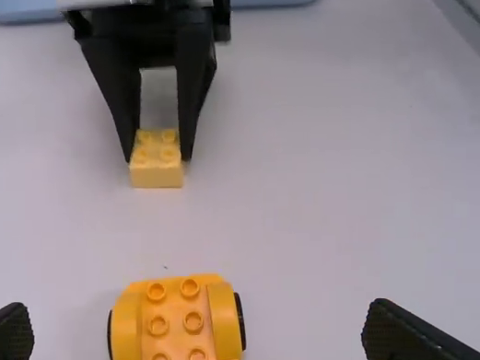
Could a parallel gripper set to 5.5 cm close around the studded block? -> Yes.
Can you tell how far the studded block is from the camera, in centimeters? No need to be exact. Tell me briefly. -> Somewhere near 23 cm.
